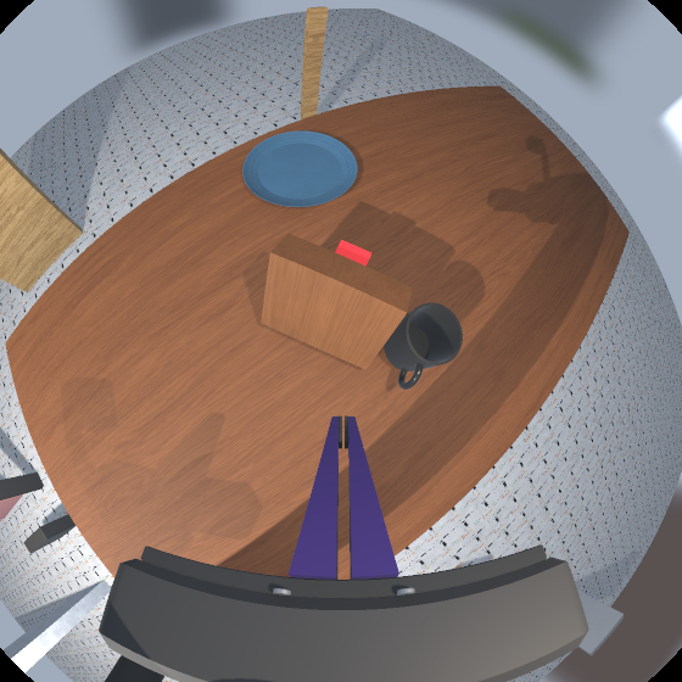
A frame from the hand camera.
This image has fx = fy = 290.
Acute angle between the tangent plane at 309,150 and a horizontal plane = 1°
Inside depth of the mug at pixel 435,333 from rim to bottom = 9.9 centimetres
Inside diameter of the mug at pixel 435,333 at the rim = 7.6 centimetres
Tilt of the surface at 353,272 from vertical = 64°
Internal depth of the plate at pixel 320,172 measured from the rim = 1.4 centimetres
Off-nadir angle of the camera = 13°
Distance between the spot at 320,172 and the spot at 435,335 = 38.7 centimetres
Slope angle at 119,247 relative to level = 0°
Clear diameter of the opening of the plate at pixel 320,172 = 22.7 centimetres
